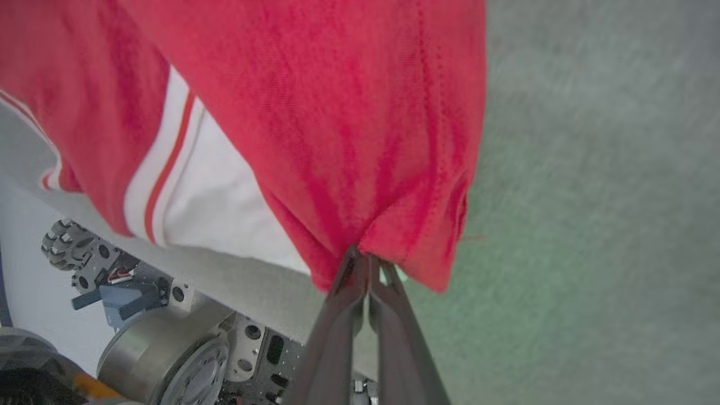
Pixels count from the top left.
<question>Quick one: depth of point (212, 183)? Tell me briefly.</question>
<answer>In camera coordinates, point (212, 183) has a depth of 12.1 cm.</answer>
<question>Pick the farther one: point (144, 113) or point (571, 86). Tell me briefly.</question>
<answer>In this photo, of point (144, 113) and point (571, 86), the more distant one is point (144, 113).</answer>
<question>Say which is more distant from the camera: point (579, 183) or point (553, 352). Tell me briefly.</question>
<answer>In this photo, of point (579, 183) and point (553, 352), the more distant one is point (553, 352).</answer>
<question>Give me the range from the camera to point (531, 359). Tell me briefly.</question>
<answer>The distance from the camera to point (531, 359) is 11.4 cm.</answer>
